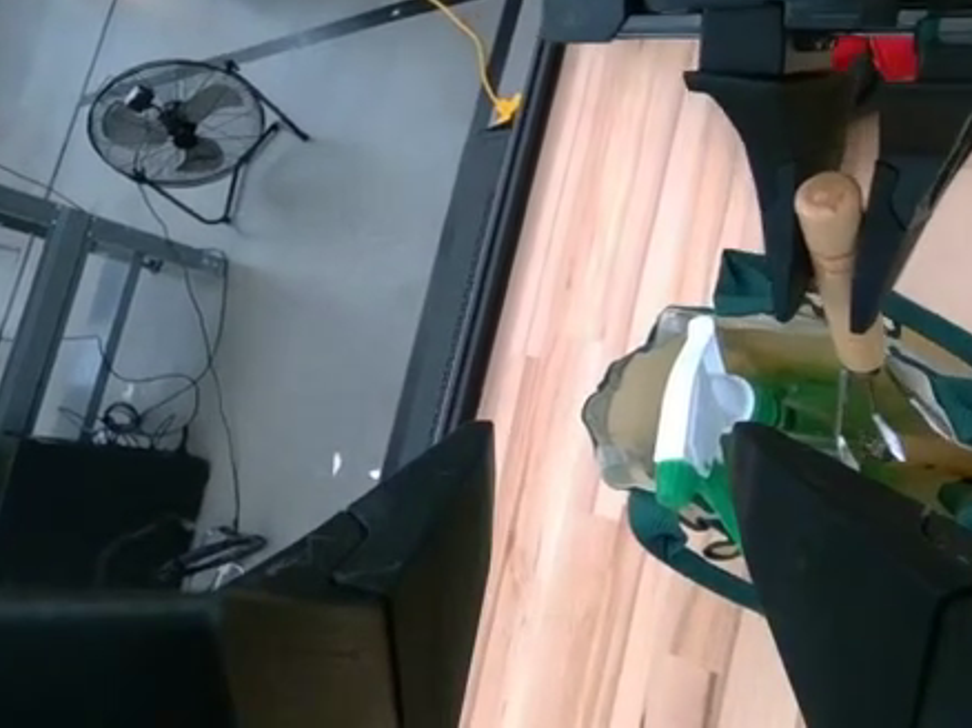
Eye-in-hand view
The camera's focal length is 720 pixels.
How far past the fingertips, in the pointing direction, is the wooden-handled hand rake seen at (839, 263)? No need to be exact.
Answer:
0.10 m
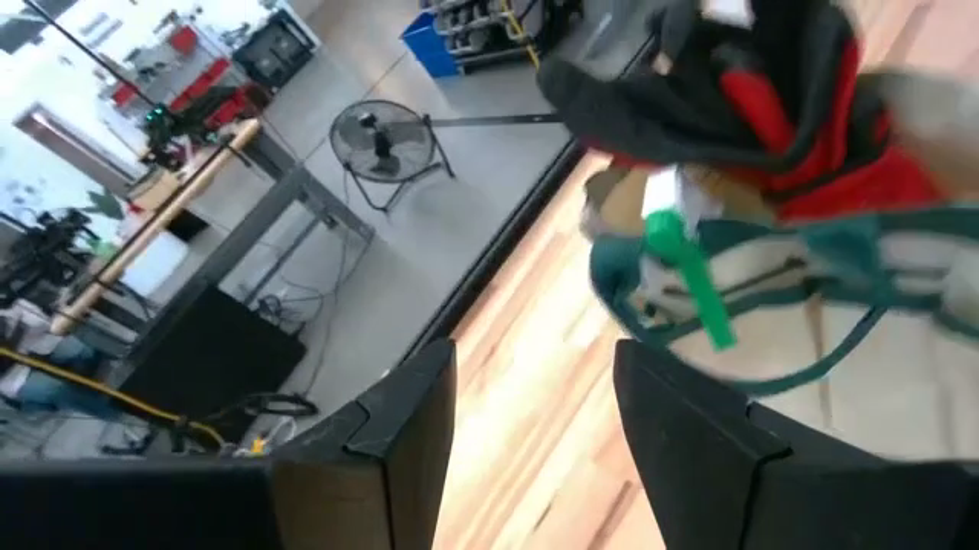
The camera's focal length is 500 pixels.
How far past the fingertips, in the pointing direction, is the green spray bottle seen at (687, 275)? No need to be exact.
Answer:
0.10 m
